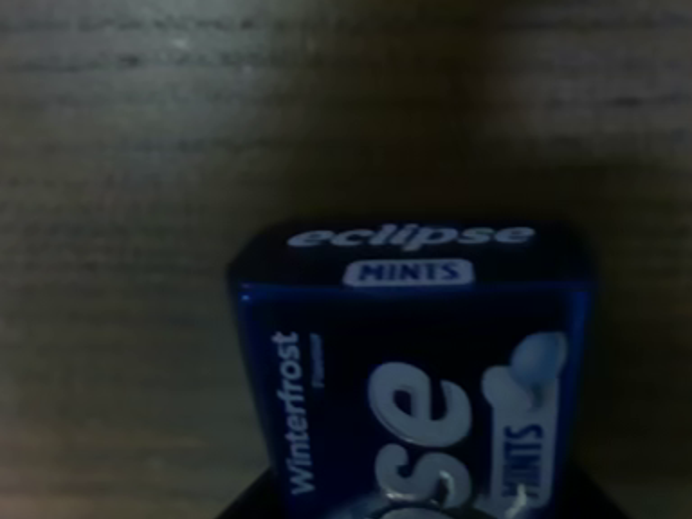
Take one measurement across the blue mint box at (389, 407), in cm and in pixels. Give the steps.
Physical size ≈ 3.4 cm
Edge pixels: (256, 407), (573, 407)
Size in pixels = 573 − 256 = 317 px
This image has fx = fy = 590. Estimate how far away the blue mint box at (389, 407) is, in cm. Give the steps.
Distance from the camera = focal length × physical size / size in pixels = 590 × 3.4 / 317 = 6.3 cm
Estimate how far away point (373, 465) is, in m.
0.065
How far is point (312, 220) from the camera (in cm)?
7.5
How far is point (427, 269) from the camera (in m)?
0.062
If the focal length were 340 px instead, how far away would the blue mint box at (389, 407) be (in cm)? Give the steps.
Distance from the camera = focal length × physical size / size in pixels = 340 × 3.4 / 317 = 3.6 cm
